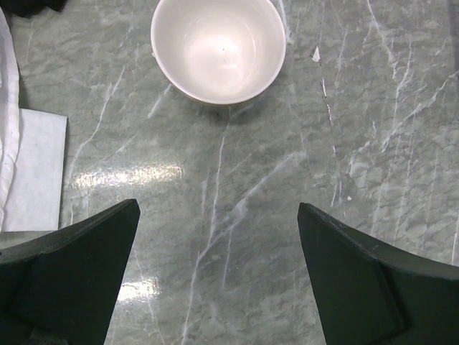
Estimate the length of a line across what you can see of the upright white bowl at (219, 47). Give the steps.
Physical size ≈ 11.1 cm
Opposite edges: (153, 52), (285, 52)
Size in the image = 285 − 153 = 132 px
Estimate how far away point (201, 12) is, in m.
0.27
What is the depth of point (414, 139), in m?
0.32
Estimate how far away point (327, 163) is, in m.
0.31
